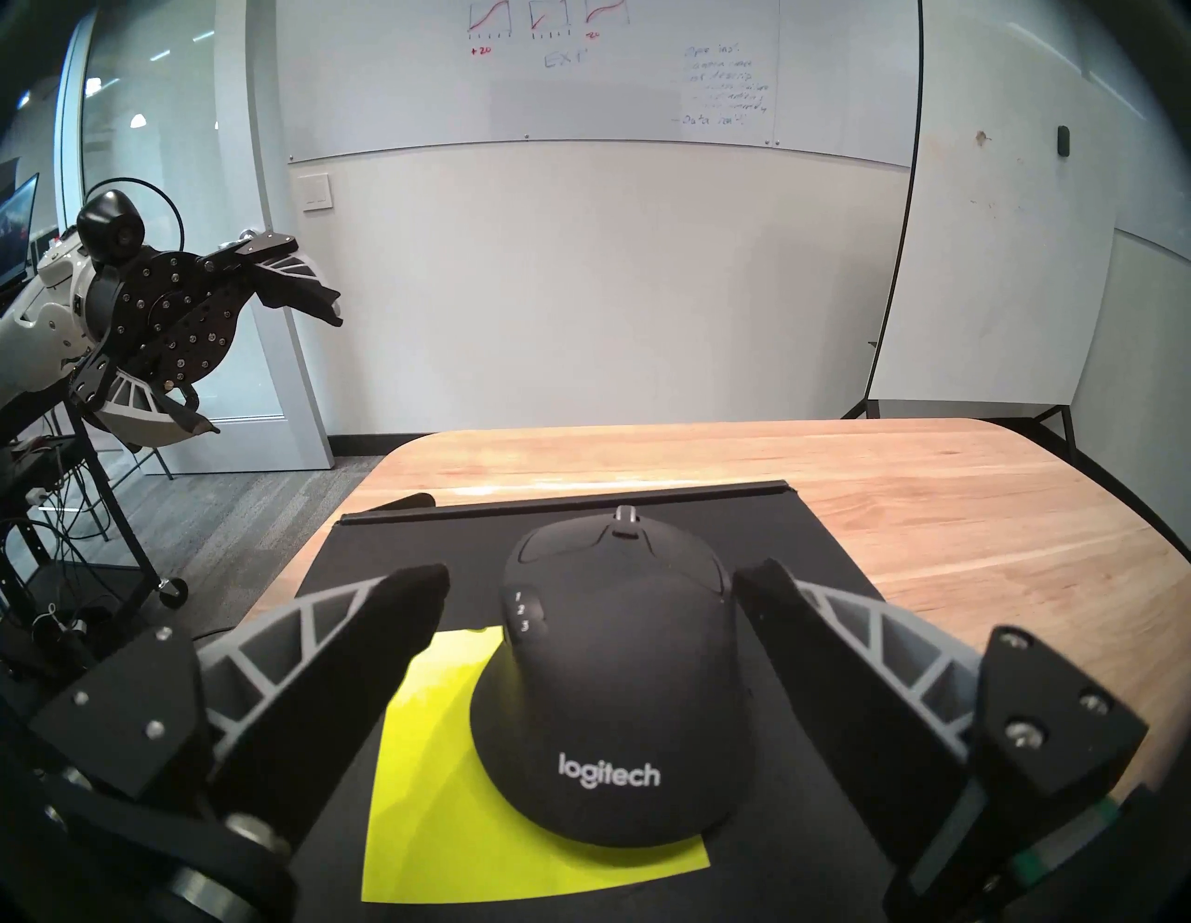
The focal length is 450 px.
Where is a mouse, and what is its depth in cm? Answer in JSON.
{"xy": [619, 677], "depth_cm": 8.8}
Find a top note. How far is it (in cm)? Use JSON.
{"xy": [450, 805], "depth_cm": 9.6}
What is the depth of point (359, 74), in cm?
131.2
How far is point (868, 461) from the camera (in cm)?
53.1
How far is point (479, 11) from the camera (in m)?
1.242
